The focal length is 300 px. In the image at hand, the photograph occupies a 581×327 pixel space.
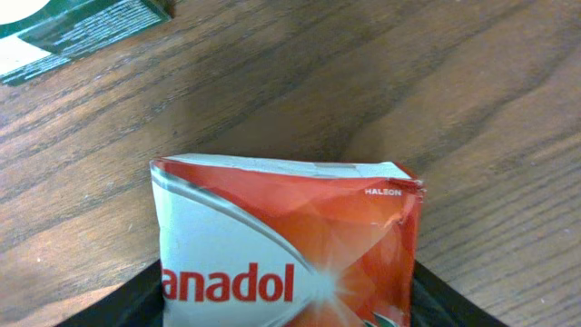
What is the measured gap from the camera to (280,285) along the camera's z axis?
69 millimetres

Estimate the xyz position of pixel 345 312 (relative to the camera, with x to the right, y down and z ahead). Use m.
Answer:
(0.014, 0.036, 0.069)

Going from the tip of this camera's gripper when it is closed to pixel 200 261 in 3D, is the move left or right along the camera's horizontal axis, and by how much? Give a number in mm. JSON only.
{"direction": "left", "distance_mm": 20}

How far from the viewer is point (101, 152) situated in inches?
4.25

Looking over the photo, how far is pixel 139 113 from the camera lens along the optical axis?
10.6 centimetres

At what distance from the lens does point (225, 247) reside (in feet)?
0.23

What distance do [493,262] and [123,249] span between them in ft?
0.44

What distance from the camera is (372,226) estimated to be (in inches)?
2.72

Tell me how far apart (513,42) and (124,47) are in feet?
0.44

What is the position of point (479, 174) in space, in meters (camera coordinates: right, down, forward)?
(0.067, 0.004, 0.102)

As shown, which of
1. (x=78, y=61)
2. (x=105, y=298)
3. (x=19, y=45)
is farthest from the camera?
(x=78, y=61)

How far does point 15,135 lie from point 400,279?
14.0 cm

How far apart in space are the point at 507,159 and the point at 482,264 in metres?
0.04

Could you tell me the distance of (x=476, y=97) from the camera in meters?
0.10

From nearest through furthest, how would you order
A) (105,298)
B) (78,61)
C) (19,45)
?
1. (105,298)
2. (19,45)
3. (78,61)

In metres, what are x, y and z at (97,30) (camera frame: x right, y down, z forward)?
(-0.060, -0.041, 0.092)

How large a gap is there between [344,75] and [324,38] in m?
0.01

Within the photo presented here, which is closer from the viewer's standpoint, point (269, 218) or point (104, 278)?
point (269, 218)

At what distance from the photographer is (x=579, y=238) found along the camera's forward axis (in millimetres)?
102

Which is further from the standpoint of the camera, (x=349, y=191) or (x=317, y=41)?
(x=317, y=41)

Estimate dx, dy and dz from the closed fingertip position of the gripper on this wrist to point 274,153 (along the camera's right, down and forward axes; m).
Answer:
(-0.004, -0.038, 0.010)

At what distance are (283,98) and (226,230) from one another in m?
0.05

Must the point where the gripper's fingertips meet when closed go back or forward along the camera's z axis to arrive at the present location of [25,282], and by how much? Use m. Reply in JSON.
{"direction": "forward", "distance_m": 0.018}

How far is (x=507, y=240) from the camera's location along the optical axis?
0.340 feet

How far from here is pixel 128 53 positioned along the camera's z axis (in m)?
0.10

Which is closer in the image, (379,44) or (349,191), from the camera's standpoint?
(349,191)

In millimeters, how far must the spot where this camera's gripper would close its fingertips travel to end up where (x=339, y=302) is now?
29
